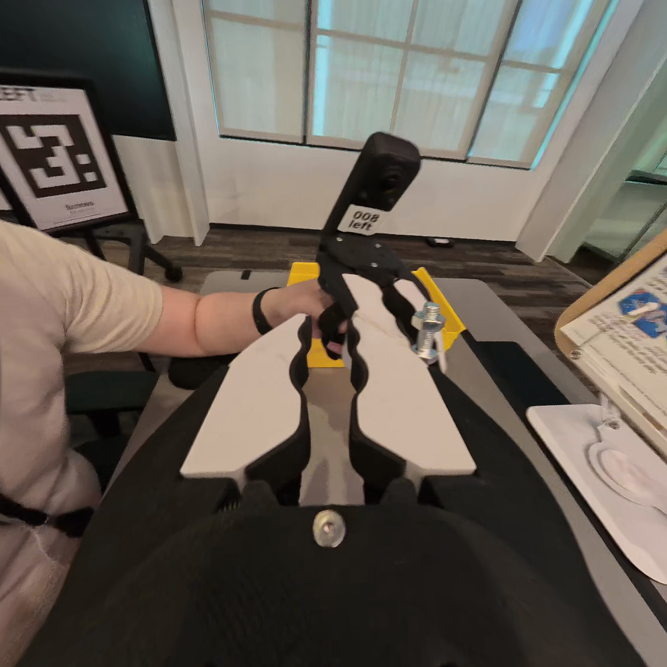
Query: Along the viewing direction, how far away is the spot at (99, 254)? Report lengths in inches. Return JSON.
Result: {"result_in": 30.7}
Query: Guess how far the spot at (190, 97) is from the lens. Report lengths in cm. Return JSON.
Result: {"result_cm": 213.3}
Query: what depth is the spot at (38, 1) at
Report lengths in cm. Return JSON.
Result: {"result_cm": 85.1}
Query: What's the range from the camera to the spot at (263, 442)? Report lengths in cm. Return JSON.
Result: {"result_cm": 7.0}
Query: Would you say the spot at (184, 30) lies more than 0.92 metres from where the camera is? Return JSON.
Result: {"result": true}
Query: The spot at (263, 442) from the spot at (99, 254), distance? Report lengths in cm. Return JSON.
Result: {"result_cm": 98.2}
